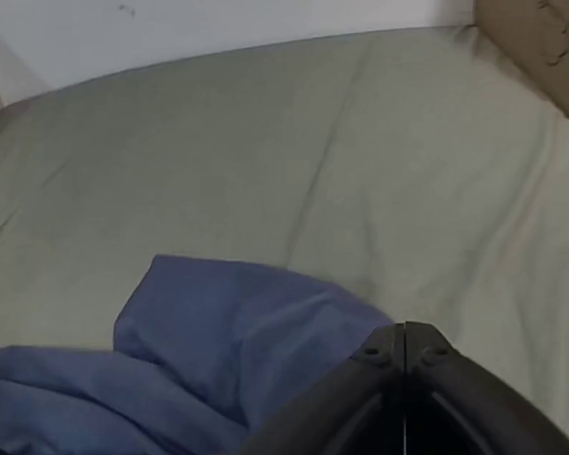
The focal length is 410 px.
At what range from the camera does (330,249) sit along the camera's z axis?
411mm

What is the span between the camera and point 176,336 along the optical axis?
0.363m

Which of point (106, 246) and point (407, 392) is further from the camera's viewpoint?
point (106, 246)

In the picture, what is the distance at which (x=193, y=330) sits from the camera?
36.1 centimetres

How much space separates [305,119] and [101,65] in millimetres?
779

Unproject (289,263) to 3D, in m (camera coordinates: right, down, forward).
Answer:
(0.004, 0.035, 0.410)

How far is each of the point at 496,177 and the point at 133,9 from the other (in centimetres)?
99.0

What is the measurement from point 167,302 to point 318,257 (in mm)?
156

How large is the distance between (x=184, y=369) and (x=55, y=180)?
490 millimetres

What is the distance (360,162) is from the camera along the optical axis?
20.08 inches

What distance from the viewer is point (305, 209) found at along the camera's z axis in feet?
1.531

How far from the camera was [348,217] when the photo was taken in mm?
439

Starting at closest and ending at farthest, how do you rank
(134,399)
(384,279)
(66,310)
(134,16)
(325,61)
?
(134,399)
(384,279)
(66,310)
(325,61)
(134,16)

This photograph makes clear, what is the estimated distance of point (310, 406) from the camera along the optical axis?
79 mm

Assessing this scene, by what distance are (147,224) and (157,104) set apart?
391 mm

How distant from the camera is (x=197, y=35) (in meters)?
0.996

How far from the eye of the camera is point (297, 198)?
0.483 meters

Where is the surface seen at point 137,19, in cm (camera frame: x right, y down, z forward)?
(-42.5, -52.4, 97.4)

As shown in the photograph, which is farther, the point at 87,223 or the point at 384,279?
the point at 87,223

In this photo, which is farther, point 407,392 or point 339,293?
point 339,293

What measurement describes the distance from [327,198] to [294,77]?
1.301 feet

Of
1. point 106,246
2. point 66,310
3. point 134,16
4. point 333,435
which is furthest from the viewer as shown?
point 134,16

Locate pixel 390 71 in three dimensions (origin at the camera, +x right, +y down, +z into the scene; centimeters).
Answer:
(19.1, -29.3, 71.2)
